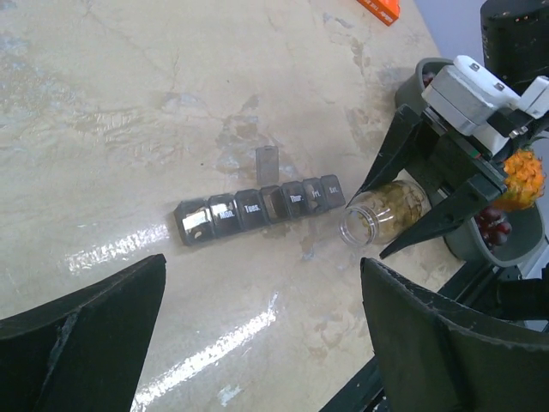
(1) Hey, is the hand aimed at the bottle to within about 5 centimetres?
Solution: nope
(2) Along the approach vector, what's the offset from the TCP to the bottle in centimetres? Leave out the unit.
Solution: 10.4
(3) What is the forward (approach-axis) distance from the jaw tips to the grey pill-organiser strip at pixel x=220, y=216 in centimetres? Leave out the unit.
Solution: 11.8
(4) What lateral offset separates the grey pill-organiser strip from the gripper's fingertips in centimetres? Leave out the unit. Positive means right.
Solution: -4.6
